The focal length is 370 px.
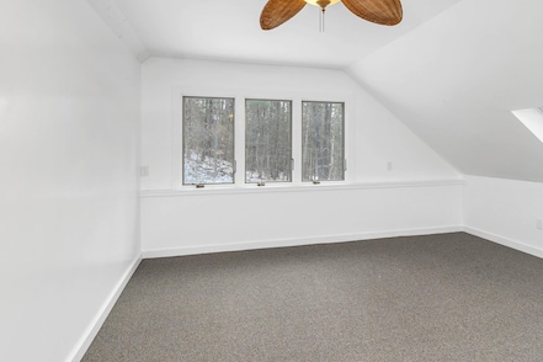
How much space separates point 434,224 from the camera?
488cm

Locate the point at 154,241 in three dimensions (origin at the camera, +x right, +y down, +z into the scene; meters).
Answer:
(-1.24, 0.65, 4.17)

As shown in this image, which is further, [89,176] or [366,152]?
[366,152]

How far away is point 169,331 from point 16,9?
6.49 ft

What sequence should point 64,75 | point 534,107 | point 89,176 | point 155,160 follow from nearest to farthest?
point 64,75 < point 89,176 < point 534,107 < point 155,160

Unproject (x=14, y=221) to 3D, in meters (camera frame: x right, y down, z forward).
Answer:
(-0.98, 0.15, 1.53)

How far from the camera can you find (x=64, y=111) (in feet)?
6.51

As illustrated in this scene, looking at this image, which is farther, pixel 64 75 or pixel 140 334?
pixel 140 334

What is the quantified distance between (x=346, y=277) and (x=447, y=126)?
210cm

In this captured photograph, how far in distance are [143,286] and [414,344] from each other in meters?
2.26

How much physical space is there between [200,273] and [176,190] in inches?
40.2

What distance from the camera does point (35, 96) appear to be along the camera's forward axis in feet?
5.52

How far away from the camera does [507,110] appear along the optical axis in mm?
3091

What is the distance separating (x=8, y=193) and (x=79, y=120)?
82 centimetres

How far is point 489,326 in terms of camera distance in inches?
93.0

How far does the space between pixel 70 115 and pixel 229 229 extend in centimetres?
248

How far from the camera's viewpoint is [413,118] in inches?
173

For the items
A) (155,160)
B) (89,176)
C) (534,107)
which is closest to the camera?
(89,176)

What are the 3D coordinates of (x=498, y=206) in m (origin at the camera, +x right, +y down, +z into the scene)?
(2.82, 0.31, 4.34)

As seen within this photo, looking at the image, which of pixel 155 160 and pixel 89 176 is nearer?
pixel 89 176

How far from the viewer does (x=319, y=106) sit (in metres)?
4.53

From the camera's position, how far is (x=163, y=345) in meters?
2.38

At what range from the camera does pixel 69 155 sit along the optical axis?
2057mm
